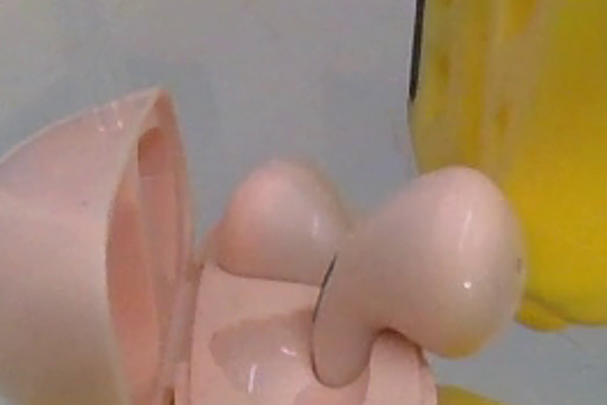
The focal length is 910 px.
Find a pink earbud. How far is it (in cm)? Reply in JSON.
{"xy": [431, 270], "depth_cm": 6.9}
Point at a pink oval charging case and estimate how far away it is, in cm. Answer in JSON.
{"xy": [95, 316], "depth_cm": 6.2}
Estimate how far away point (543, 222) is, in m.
0.08
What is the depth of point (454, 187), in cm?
7.2
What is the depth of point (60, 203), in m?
0.07
